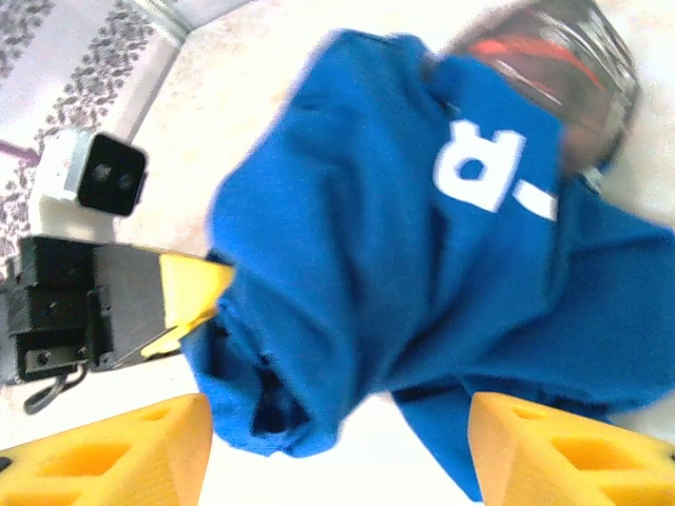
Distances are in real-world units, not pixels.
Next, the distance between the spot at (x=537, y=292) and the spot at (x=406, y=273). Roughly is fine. 5 cm
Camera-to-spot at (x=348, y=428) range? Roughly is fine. 24 cm
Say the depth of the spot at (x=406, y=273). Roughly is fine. 14 cm
